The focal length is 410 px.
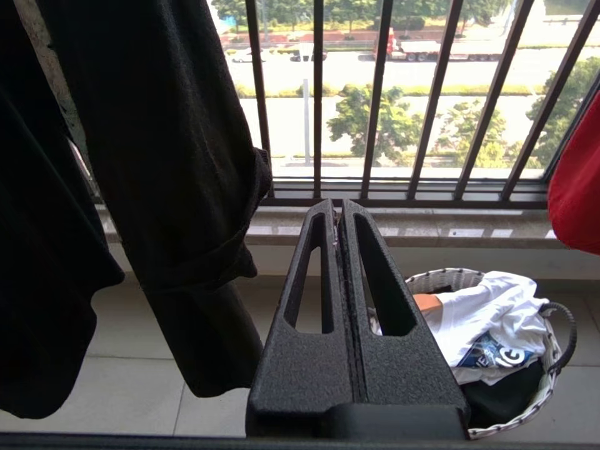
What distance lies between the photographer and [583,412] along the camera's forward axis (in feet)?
3.520

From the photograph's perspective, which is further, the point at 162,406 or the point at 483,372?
the point at 162,406

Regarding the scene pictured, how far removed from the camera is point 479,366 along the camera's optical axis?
82.3 cm

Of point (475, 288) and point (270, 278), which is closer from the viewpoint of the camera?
point (475, 288)

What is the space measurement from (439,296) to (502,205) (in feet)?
1.337

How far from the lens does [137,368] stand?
3.992ft

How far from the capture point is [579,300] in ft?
4.184

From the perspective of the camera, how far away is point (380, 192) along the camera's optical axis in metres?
1.184

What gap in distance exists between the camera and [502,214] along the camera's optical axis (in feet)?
3.867

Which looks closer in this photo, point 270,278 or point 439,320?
point 439,320

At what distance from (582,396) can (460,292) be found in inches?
22.16

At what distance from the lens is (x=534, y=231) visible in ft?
3.721

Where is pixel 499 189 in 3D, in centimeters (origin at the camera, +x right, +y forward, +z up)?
(57.7, 117.1, 10.2)

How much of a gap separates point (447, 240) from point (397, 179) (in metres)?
0.231

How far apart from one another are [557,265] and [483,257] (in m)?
0.238

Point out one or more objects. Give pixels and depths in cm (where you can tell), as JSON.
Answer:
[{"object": "white T-shirt", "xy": [487, 318], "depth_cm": 85.9}, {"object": "white woven laundry basket", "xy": [550, 375], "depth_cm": 78.4}, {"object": "black railing", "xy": [375, 100]}]

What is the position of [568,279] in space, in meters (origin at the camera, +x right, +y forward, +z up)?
(0.848, 1.266, -0.173)

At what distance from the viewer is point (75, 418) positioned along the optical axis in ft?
3.726
